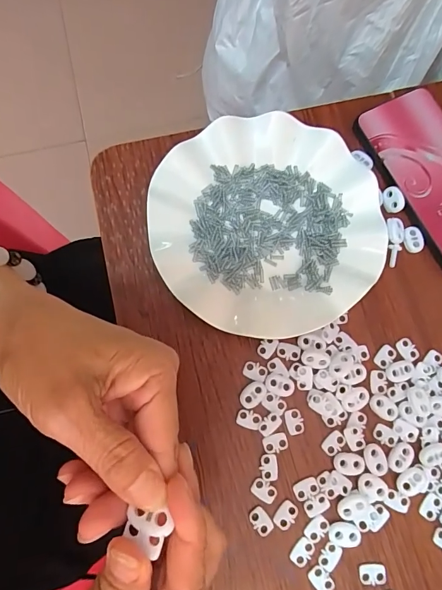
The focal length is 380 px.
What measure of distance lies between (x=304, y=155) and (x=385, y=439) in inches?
9.49

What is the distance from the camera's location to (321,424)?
291 mm

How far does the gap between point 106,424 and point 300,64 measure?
2.021ft

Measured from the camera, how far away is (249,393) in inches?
11.48

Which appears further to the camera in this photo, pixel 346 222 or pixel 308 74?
pixel 308 74

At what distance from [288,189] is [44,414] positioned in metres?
0.258

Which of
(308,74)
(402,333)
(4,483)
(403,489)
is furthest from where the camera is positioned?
(308,74)

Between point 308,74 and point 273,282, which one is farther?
point 308,74

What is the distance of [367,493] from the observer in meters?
0.279

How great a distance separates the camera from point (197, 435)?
0.290m

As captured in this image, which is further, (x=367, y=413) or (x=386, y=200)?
(x=386, y=200)

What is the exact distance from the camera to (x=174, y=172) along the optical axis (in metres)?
0.315

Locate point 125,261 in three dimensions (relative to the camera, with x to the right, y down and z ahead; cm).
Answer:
(-8.0, -2.8, 31.7)

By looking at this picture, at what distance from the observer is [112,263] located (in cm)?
31.5

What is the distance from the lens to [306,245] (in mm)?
315

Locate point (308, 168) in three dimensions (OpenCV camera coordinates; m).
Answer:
(0.076, -0.109, 0.325)

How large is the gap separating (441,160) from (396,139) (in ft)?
0.141

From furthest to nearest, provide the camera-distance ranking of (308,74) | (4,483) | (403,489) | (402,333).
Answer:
(308,74)
(402,333)
(403,489)
(4,483)

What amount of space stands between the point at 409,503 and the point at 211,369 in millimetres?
177

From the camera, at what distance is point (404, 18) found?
0.519 meters

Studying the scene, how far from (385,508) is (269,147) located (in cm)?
30.0

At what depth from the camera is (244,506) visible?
27.8 cm

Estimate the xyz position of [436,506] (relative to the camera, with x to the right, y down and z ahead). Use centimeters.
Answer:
(16.0, 15.7, 27.9)
